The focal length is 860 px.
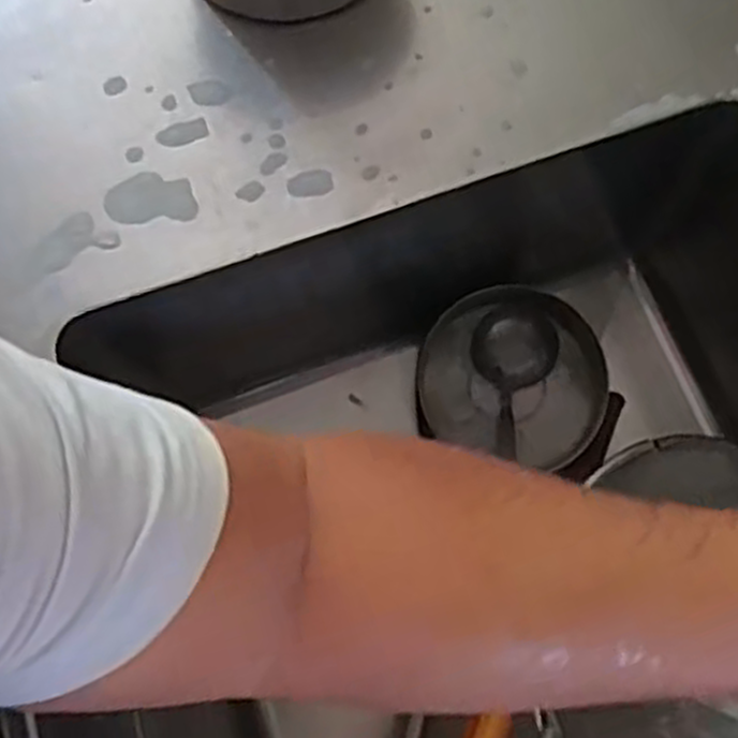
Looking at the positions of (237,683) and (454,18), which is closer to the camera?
(237,683)

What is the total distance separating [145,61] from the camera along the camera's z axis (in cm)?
56.6

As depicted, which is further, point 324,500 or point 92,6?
point 92,6

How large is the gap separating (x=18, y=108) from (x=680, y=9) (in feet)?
1.509

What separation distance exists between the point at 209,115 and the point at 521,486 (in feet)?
1.117

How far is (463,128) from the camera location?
0.542 metres

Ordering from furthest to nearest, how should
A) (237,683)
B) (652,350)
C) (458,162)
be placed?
(652,350), (458,162), (237,683)

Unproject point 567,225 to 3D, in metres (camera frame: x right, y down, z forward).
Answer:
(0.172, -0.126, 0.723)

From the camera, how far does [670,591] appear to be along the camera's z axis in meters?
0.326

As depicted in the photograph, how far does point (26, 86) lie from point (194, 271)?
0.182 meters

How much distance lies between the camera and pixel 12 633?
0.231m

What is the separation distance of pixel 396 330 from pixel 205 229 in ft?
0.930

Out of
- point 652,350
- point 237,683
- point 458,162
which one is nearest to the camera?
point 237,683

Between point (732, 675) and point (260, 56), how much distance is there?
1.482ft

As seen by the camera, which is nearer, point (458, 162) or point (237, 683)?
point (237, 683)

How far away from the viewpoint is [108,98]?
565 mm

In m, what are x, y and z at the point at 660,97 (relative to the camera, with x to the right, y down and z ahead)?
(0.193, -0.181, 0.540)

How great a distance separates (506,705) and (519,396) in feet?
1.498

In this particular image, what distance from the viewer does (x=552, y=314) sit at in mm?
747

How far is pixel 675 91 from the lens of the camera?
0.541 meters

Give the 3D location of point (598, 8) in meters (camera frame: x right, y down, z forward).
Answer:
(0.158, -0.249, 0.555)

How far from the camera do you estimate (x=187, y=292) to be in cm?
53.7

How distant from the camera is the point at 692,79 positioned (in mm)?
547
